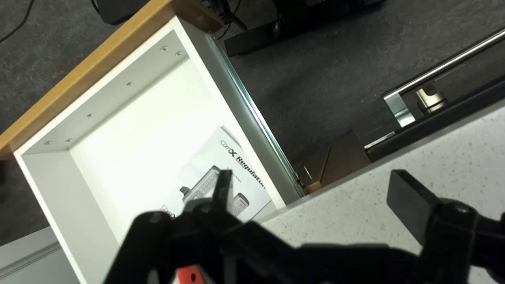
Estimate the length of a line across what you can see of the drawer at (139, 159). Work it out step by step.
Physical size: about 40.5 cm
Edges: (44, 211), (251, 99)
Apparent size = sqrt((251 - 44)^2 + (211 - 99)^2) = 235 px
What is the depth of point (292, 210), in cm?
30.5
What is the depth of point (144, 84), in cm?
50.8
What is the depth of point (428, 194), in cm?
12.8
